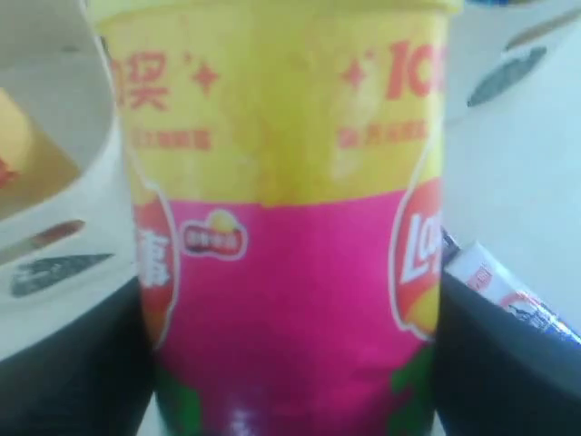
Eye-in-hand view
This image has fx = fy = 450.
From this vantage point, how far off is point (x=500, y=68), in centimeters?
34.8 cm
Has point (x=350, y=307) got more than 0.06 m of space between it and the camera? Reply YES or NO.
YES
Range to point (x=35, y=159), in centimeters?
27.2 cm
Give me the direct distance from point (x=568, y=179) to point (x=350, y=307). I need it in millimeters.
407 mm
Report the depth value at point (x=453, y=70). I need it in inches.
13.2 in
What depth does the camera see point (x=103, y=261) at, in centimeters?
34.4 cm
